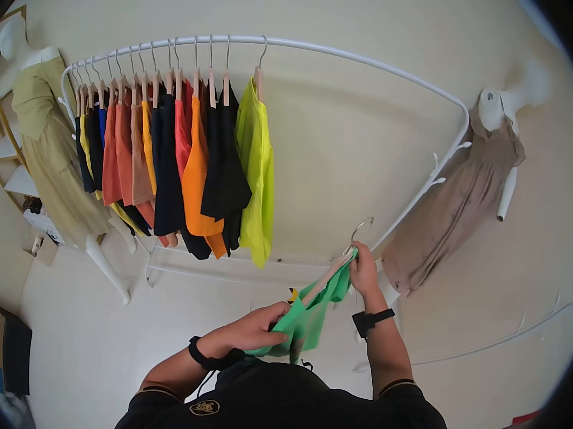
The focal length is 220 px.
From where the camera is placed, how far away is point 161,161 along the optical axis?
411 millimetres

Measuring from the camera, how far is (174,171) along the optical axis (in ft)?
1.46

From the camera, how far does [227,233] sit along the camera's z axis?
0.71 m

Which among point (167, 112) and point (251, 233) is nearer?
point (167, 112)

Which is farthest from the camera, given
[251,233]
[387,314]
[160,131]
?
[251,233]

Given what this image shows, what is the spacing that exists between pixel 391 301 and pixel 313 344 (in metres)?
0.52

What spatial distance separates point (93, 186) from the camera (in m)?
0.46

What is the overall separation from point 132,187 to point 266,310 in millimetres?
417

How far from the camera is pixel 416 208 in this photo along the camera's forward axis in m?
0.93

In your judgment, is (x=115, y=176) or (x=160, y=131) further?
(x=115, y=176)

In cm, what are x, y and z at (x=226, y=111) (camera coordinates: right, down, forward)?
(-12.9, -22.9, 43.5)

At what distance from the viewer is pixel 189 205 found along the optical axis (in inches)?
19.59

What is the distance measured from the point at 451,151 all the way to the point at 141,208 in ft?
3.43

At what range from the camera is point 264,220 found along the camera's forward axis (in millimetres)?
584

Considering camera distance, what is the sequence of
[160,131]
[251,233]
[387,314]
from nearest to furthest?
[160,131] → [387,314] → [251,233]

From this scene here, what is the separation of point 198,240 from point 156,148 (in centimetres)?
46.0

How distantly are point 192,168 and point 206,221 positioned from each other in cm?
16.1

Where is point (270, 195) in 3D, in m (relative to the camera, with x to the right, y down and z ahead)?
(-0.038, -0.046, 0.529)

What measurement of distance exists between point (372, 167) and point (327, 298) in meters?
0.76

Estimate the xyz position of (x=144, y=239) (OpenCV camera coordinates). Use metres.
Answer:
(-0.910, 0.169, 1.196)

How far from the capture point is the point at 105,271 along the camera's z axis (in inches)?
40.52

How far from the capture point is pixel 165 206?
0.47 metres

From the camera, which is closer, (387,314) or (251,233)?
(387,314)
